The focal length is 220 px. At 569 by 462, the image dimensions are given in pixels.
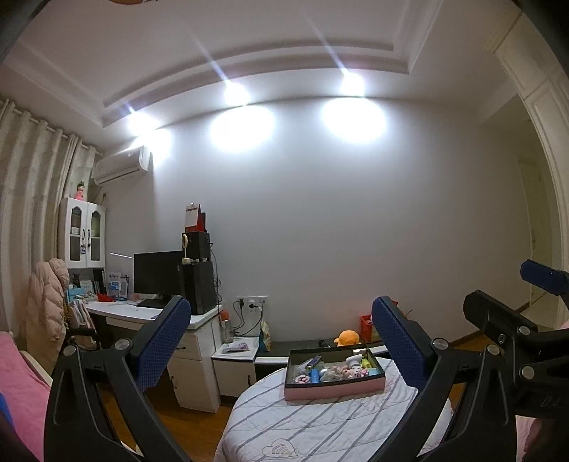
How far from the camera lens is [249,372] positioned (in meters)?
1.234

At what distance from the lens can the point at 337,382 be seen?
46.2 cm

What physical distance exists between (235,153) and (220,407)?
6.767ft

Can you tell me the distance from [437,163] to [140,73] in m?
2.879

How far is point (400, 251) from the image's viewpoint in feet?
5.257

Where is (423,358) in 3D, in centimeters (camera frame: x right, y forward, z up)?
(5.4, 6.0, -4.7)

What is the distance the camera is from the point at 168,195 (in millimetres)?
1839

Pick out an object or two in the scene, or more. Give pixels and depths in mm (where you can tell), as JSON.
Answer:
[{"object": "striped white cloth", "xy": [313, 423]}, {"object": "white desk", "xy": [149, 313], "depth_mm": 1335}, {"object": "pink box", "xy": [334, 385], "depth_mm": 461}]

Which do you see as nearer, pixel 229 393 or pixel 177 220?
pixel 229 393

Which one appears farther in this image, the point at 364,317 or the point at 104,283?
the point at 104,283

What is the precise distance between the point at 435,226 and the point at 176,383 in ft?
7.914

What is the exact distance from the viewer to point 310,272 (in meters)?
1.650

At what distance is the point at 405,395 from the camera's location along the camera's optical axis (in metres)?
0.378

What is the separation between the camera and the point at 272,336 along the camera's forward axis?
1.622m

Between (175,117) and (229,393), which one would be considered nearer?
(229,393)

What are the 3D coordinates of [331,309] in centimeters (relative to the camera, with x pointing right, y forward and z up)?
(40.9, 160.6, -58.6)

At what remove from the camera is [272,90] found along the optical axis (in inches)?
67.40

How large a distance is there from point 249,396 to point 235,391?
1.019 metres
